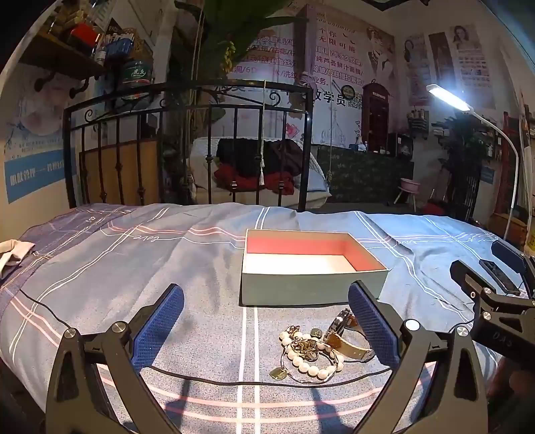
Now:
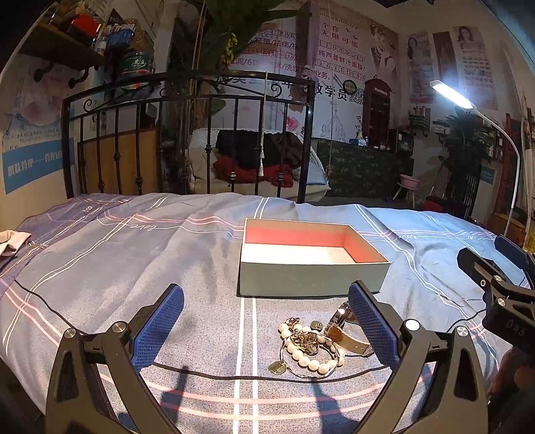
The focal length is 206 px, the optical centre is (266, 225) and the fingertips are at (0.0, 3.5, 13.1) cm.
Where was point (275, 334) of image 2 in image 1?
[276, 341]
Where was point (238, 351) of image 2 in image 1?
[241, 358]
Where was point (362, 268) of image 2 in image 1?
[361, 276]
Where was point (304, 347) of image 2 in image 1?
[303, 354]
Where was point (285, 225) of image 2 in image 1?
[286, 234]
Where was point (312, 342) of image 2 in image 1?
[312, 349]
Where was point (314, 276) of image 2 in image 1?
[313, 285]
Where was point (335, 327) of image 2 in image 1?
[334, 335]
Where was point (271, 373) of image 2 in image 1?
[272, 379]
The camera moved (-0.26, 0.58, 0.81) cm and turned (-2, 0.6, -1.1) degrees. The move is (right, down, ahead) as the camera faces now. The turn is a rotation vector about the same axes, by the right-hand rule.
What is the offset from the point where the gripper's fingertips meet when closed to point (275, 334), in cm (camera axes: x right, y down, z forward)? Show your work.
Match in image 1: (276, 341)
Lens distortion: too large to triangulate
Depth by eye ≈ 18.7 cm
Right of the camera ≈ 0.9 cm
Down from the camera ≈ 11.0 cm
Offset = (right, down, depth) - fingertips = (0.9, 11.0, 18.7) - (0.0, 3.5, 13.1) = (0.9, 7.5, 5.6) cm
Between the fingers? no
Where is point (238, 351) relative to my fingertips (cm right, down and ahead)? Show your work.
Match in image 1: (241, 358)
Lens distortion: too large to triangulate
Depth by eye ≈ 16.0 cm
Right of the camera ≈ -2.5 cm
Down from the camera ≈ 11.4 cm
Offset = (right, down, depth) - fingertips = (-2.5, 11.4, 16.0) - (0.0, 3.5, 13.1) = (-2.5, 7.9, 2.9) cm
Between the fingers? no
